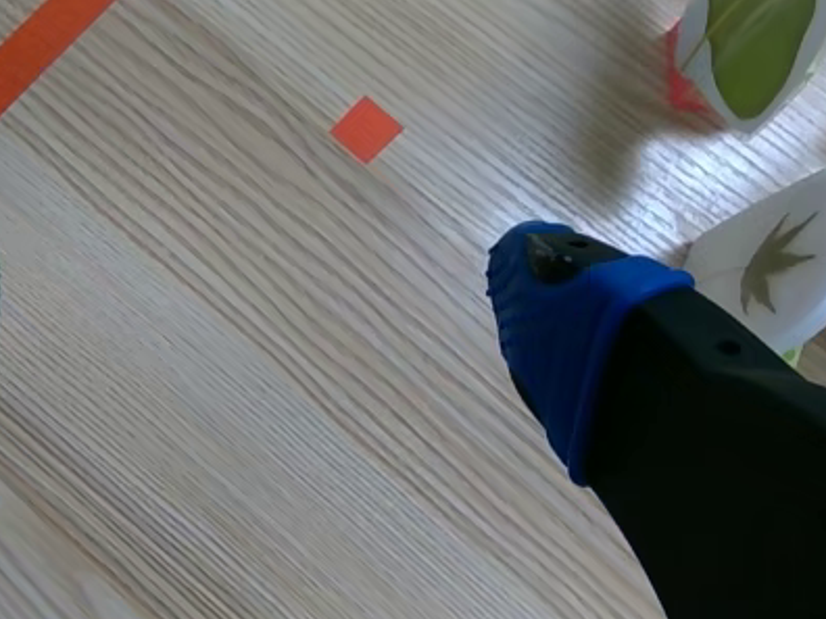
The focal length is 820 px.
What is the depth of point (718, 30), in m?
0.27
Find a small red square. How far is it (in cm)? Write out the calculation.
Location: (363, 130)
Edge pixels: (347, 149), (384, 112)
Size in the image = √((384 - 347)² + (149 - 112)²) = 52 px
Physical size ≈ 2.0 cm
Distance from the camera = focal length × physical size / size in the image = 820 × 2.0 / 52 = 31.5 cm
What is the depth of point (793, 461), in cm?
7.1
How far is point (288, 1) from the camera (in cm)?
32.0
